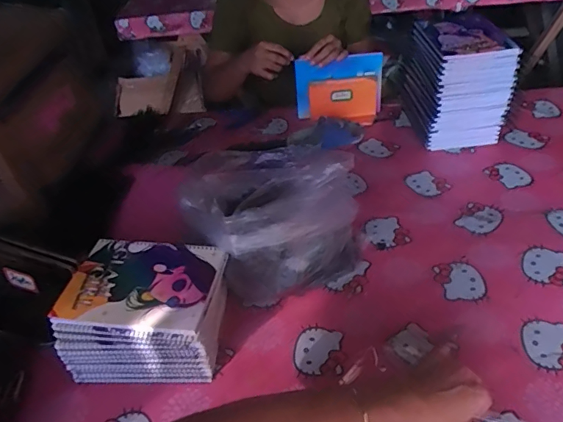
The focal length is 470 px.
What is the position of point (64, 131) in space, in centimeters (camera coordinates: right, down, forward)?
(-45.4, -16.7, 98.8)

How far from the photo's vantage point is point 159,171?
1060 millimetres

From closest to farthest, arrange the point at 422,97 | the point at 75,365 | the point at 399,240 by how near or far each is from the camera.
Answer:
the point at 75,365
the point at 399,240
the point at 422,97

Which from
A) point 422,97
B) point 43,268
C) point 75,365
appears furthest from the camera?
point 422,97

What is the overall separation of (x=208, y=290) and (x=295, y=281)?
0.561ft

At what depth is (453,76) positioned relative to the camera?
0.959m

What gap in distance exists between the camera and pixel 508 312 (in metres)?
0.706

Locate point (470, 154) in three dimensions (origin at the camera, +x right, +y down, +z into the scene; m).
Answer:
(0.415, -0.123, 1.037)

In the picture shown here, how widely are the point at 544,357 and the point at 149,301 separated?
53.7cm

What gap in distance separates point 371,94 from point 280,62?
0.239 m

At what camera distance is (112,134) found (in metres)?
1.129

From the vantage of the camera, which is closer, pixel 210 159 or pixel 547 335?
pixel 547 335

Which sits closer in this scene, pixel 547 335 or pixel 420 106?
pixel 547 335

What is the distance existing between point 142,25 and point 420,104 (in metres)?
1.529

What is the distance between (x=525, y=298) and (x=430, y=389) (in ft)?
1.071

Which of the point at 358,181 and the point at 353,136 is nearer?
the point at 358,181

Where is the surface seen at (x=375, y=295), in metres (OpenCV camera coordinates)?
(0.149, 0.134, 0.748)

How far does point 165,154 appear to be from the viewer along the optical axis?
1.130 m

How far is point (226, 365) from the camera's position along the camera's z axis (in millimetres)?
678

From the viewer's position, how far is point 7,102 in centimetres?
78.0

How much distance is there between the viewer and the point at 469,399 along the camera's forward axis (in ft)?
1.628

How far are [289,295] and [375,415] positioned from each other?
0.311 meters

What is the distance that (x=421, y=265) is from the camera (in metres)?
0.791
